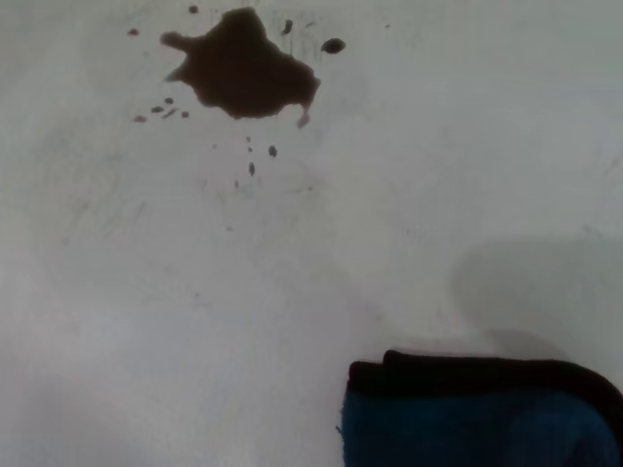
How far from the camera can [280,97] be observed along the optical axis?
21.2 centimetres

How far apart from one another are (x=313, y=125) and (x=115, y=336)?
9.7 centimetres

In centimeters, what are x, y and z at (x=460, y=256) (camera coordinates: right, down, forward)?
(4.7, 0.7, 19.6)

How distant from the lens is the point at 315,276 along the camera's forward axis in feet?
0.64

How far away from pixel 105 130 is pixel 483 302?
142mm

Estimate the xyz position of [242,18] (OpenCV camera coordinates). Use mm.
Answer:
(-28, -81, 221)

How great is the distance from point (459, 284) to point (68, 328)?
127mm

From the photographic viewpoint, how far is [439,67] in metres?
0.22

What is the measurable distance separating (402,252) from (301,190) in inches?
1.60

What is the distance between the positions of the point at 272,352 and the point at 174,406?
3.4 centimetres

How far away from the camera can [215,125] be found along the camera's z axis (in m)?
0.21

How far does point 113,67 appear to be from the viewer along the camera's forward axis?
0.706 feet

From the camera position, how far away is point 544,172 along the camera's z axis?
0.20 metres

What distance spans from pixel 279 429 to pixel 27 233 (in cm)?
10.5

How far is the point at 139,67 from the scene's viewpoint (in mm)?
215

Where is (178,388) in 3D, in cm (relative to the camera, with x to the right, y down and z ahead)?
(-4.3, 4.8, 18.4)

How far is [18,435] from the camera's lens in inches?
7.09

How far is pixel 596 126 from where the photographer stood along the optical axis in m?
0.21
